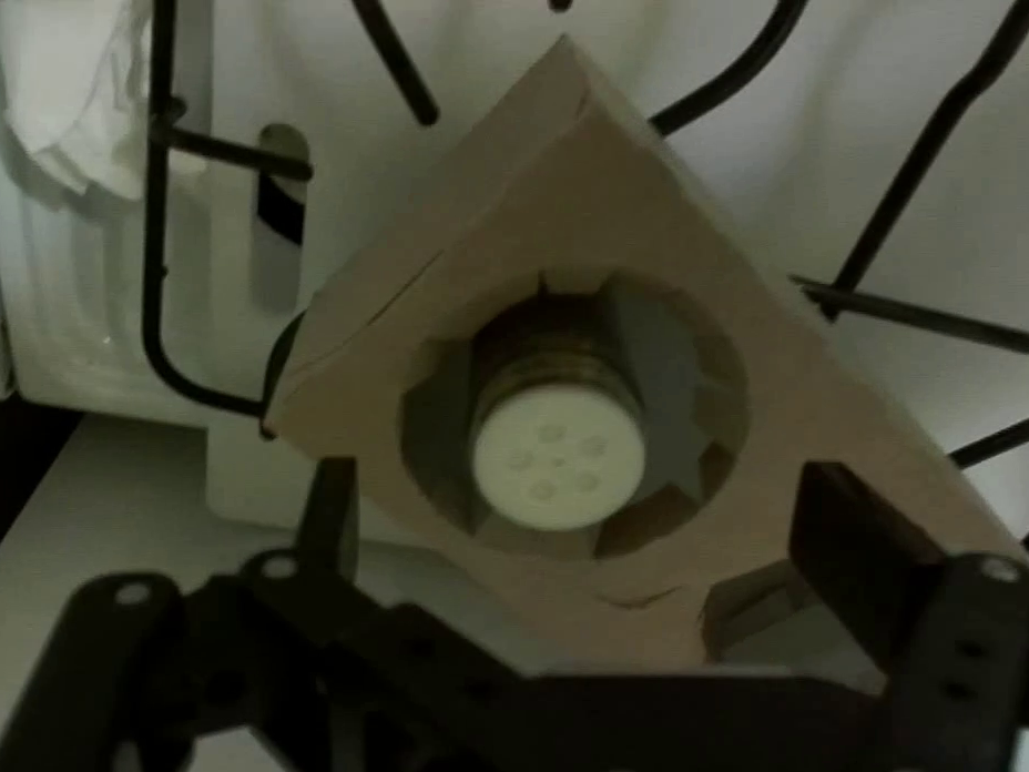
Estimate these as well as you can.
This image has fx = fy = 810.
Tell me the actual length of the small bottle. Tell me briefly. Maybe 55 millimeters.
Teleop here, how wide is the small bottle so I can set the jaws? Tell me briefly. The small bottle: about 37 millimeters.
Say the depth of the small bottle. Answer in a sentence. It's roughly 176 millimeters from the lens.
